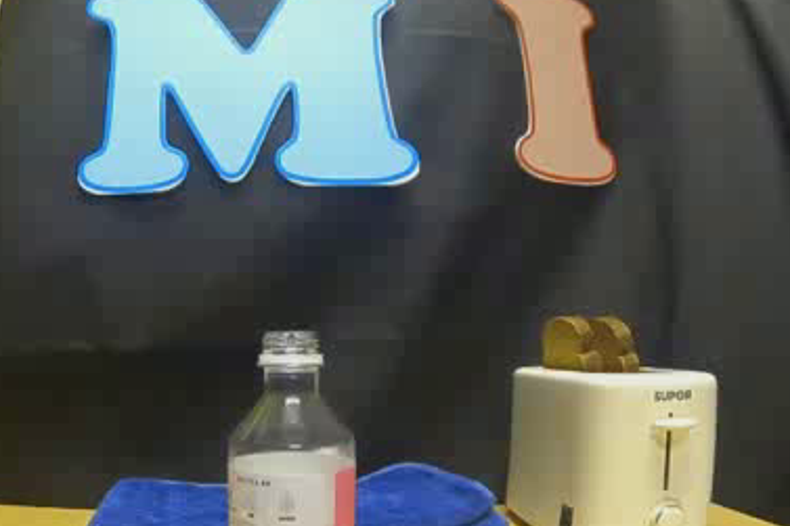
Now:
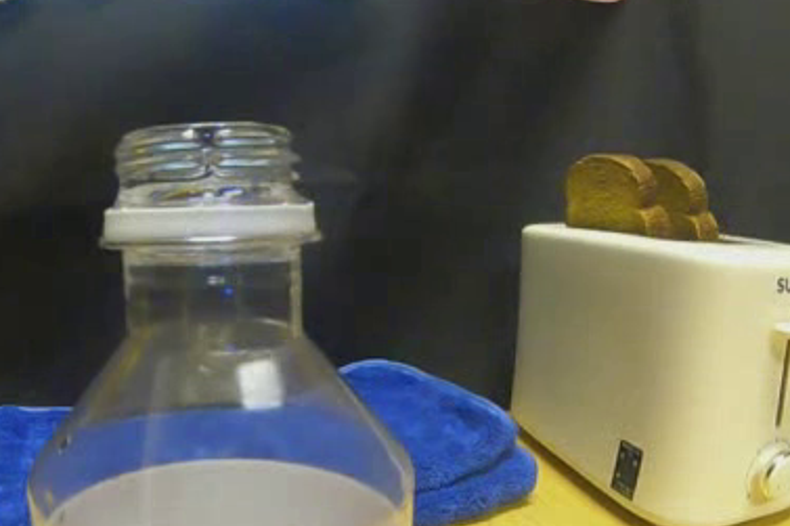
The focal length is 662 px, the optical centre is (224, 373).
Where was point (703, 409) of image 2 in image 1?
[610, 481]
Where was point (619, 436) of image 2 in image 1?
[560, 501]
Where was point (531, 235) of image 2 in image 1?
[519, 375]
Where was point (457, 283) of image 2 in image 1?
[471, 407]
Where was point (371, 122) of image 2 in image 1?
[413, 292]
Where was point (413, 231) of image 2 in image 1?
[440, 369]
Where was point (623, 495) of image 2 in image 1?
out of view
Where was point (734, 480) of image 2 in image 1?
out of view
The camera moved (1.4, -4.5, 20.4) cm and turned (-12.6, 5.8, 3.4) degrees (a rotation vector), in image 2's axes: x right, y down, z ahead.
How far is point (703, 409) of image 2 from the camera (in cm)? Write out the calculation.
In image 1: (610, 481)
Lens distortion: too large to triangulate
Depth: about 25.3 cm
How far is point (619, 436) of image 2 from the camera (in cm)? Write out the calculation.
In image 1: (560, 501)
Lens distortion: too large to triangulate
Depth: about 31.2 cm
